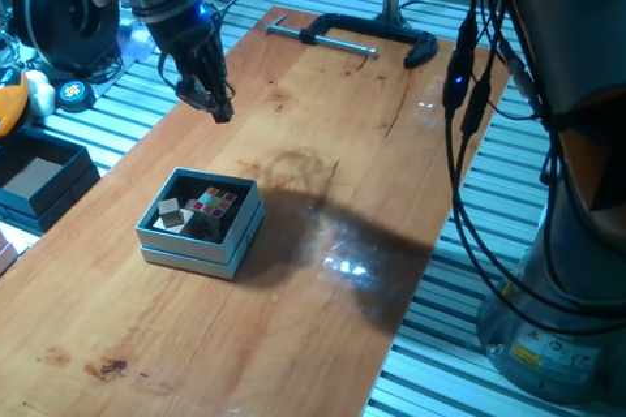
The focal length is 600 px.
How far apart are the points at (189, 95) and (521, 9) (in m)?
0.408
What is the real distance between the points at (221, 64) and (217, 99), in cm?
5.5
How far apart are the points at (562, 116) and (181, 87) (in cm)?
44.4
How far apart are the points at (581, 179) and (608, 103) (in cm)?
6.6
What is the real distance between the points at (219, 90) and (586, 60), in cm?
48.7
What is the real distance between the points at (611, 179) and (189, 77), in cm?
49.1
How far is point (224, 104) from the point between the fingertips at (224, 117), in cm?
1.9
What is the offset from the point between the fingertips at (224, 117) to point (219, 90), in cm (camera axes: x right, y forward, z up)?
-0.4, -2.5, 3.2
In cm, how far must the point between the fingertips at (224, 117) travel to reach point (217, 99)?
4.9
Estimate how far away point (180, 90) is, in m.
0.738
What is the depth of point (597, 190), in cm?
49.0
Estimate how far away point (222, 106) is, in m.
0.809
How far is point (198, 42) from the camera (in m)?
0.722
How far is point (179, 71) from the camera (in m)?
0.742
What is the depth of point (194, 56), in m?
0.746
